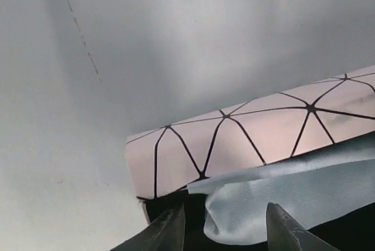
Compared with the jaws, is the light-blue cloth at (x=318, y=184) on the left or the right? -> right
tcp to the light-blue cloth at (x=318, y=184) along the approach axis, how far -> 2.0 cm
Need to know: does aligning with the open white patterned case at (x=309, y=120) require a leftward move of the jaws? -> no
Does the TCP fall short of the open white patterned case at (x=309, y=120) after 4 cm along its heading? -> no
